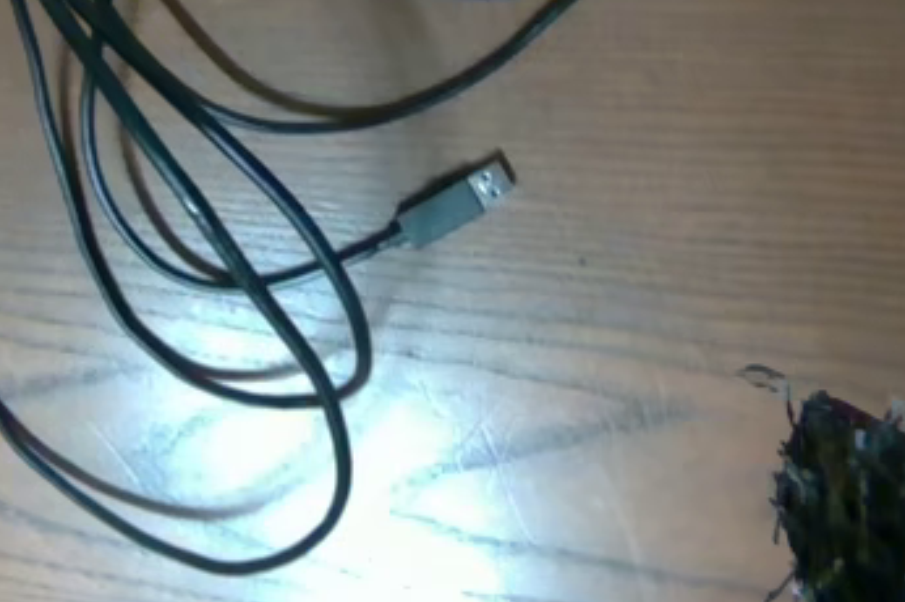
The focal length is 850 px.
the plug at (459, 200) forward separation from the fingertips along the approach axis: 0.185 m
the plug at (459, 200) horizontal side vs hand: right
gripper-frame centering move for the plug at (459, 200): 0.039 m to the right and 0.054 m down
